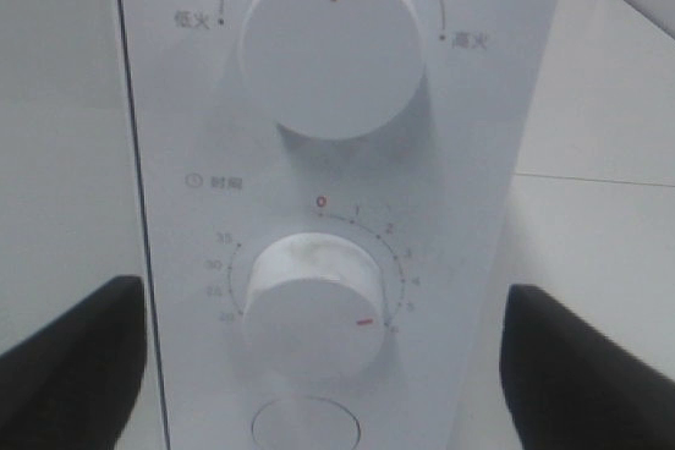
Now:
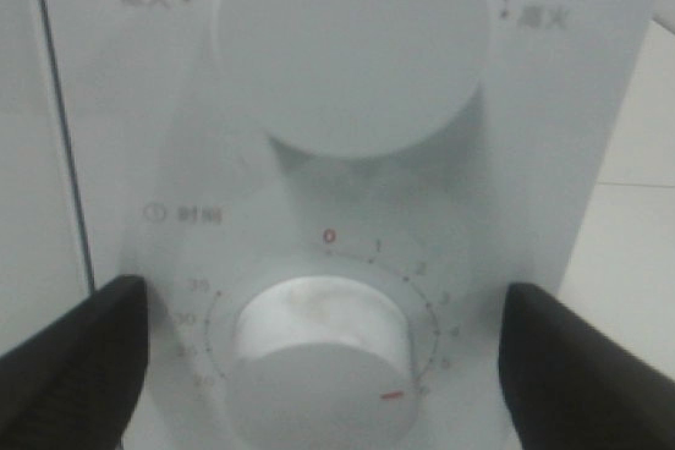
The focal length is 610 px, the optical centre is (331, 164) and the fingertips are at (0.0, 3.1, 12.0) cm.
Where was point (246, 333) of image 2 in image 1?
[258, 273]
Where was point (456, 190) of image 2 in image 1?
[413, 167]
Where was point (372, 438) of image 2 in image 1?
[350, 356]
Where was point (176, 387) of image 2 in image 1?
[205, 320]
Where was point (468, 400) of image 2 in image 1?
[429, 336]
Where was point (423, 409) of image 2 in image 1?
[394, 342]
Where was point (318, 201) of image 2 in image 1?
[313, 174]
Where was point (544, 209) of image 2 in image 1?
[479, 183]
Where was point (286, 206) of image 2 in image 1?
[290, 177]
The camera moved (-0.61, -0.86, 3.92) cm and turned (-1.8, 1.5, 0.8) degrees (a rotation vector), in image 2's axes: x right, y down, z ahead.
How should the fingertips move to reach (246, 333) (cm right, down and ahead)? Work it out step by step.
Same point in image 1: (258, 273)
Lens distortion: small
Corrected for the turn = (258, 273) rotated by (1.8, -1.5, -0.8) degrees = (244, 255)
Shift in y = 255 - 333 = -78 px
Pixels from centre = 255 - 164 = 91 px
Depth = (focal length * move down - pixels from centre * move ahead) / shift = (610 * (-0.86) - 91 * 3.92) / (-78) = (-524.6 - 356.72) / (-78) = -881.32 / (-78) = 11.3 cm
Right of the camera = (x - centre x) * depth / focal length = (246 - 331) * 11.3 / 610 = -1.6 cm
Down from the camera = (y - centre y) * depth / focal length = (333 - 164) * 11.3 / 610 = 3.1 cm
Offset = (right, down, depth) - fingertips = (-1.6, 3.1, 11.3) - (0.0, 3.1, 12.0) = (-1.6, 0.0, -0.7) cm
Between the fingers? yes
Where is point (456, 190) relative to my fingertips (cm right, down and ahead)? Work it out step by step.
Same point in image 1: (413, 167)
Lens distortion: small
Corrected for the turn = (413, 167) rotated by (1.8, -1.5, -0.8) degrees = (397, 147)
Shift in x = 397 - 456 = -59 px
Pixels from centre = 397 - 331 = 66 px
Depth = (focal length * move right - pixels from centre * move ahead) / shift = (610 * (-0.61) - 66 * 3.92) / (-59) = (-372.1 - 258.72) / (-59) = -630.82 / (-59) = 10.7 cm
Right of the camera = (x - centre x) * depth / focal length = (456 - 331) * 10.7 / 610 = 2.2 cm
Down from the camera = (y - centre y) * depth / focal length = (190 - 164) * 10.7 / 610 = 0.5 cm
Offset = (right, down, depth) - fingertips = (2.2, 0.5, 10.7) - (0.0, 3.1, 12.0) = (2.2, -2.6, -1.3) cm
Between the fingers? no
